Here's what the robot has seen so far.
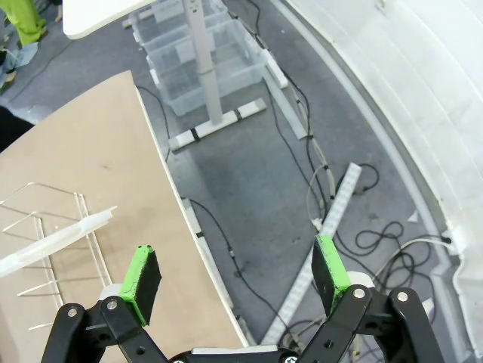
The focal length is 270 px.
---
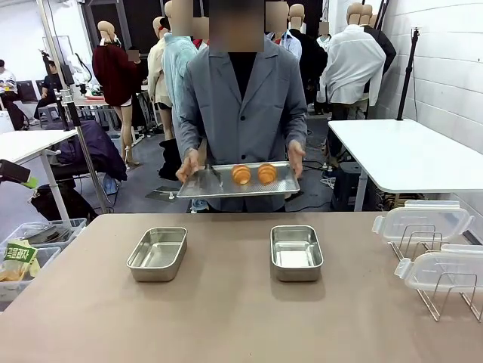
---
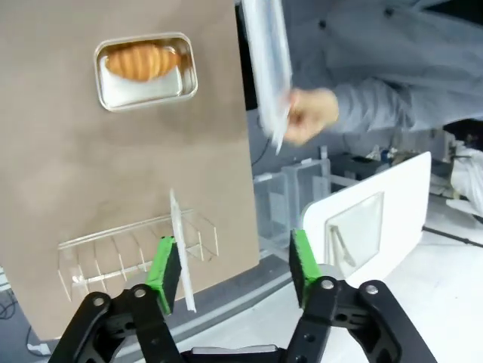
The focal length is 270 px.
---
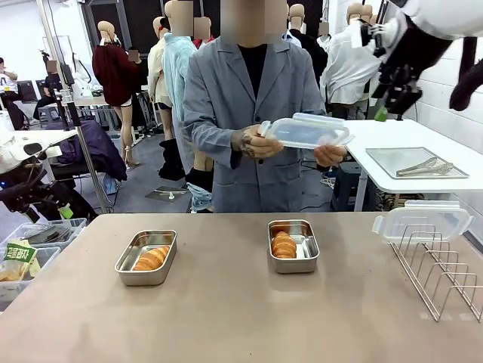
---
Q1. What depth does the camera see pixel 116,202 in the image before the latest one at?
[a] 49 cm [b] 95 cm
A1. [a]

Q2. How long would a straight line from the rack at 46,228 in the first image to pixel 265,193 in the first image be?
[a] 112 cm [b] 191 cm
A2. [a]

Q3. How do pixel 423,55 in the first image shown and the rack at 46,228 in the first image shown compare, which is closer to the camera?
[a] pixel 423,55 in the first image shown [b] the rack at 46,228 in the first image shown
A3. [b]

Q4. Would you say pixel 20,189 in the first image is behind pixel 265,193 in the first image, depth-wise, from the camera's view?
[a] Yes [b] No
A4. [b]

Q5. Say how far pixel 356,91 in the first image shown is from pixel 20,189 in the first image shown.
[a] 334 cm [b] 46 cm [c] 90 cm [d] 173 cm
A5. [d]

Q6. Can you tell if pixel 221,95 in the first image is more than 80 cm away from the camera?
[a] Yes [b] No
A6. [a]

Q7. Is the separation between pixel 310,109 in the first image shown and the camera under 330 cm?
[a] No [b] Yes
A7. [b]

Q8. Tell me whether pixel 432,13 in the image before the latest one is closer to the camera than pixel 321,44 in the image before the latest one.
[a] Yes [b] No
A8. [a]

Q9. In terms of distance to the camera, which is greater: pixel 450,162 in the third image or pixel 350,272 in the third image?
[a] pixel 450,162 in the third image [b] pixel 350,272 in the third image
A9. [a]

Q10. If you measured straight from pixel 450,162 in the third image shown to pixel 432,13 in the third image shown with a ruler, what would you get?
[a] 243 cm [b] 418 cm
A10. [b]

